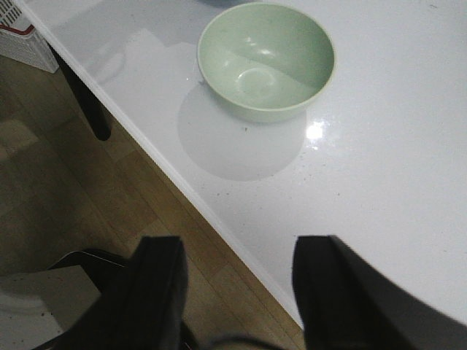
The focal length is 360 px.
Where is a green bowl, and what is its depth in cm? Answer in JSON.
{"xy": [266, 56], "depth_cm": 40.8}
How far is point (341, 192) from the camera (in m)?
0.352
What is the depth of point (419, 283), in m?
0.319
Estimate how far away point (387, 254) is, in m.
0.328
